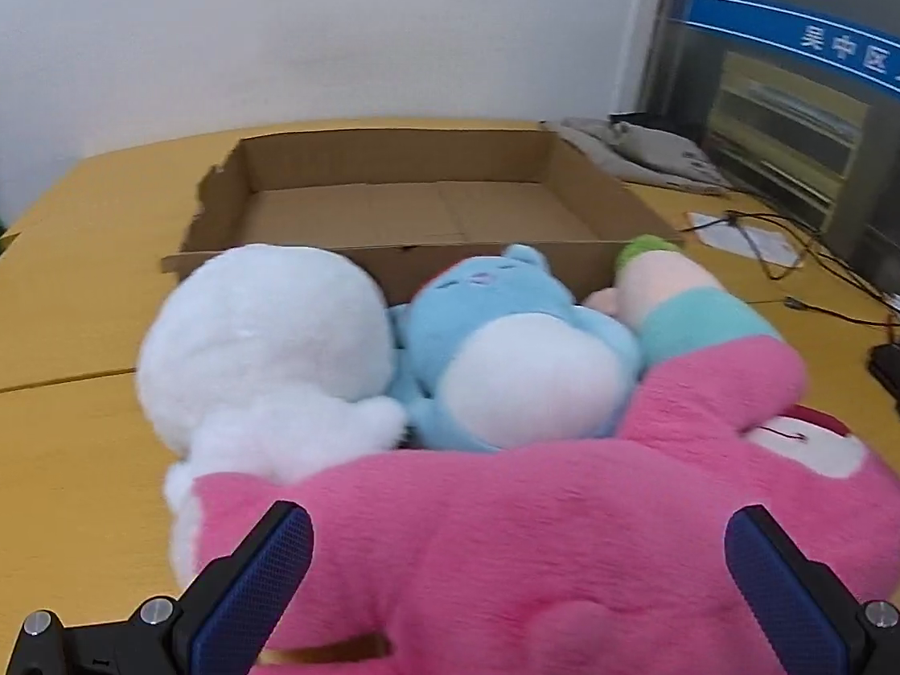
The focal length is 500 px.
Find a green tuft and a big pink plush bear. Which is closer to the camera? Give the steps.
Green tuft: pixel (644, 248), depth ≈ 40.3 cm
Big pink plush bear: pixel (555, 599), depth ≈ 13.3 cm
Comparison: 13.3 < 40.3
Closer to the camera: big pink plush bear
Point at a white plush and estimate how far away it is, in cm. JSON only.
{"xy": [273, 342], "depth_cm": 22.2}
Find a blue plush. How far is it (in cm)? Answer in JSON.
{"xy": [515, 350], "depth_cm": 27.2}
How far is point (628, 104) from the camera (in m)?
1.156
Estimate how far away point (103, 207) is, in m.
0.523
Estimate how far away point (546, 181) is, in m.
0.711
